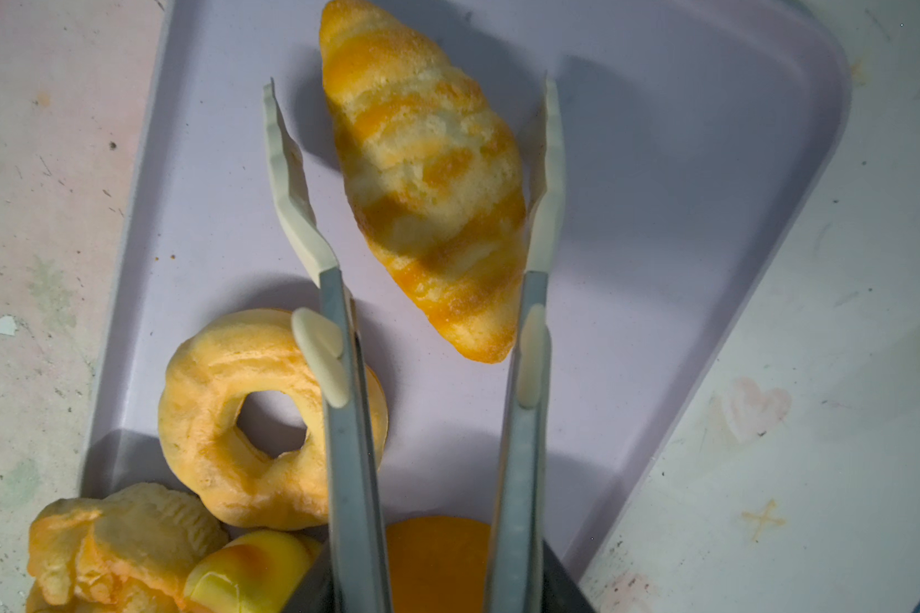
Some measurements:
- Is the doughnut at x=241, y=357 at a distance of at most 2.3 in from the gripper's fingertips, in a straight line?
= Nope.
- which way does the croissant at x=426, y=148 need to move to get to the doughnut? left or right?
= left
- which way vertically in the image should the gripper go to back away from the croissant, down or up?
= down
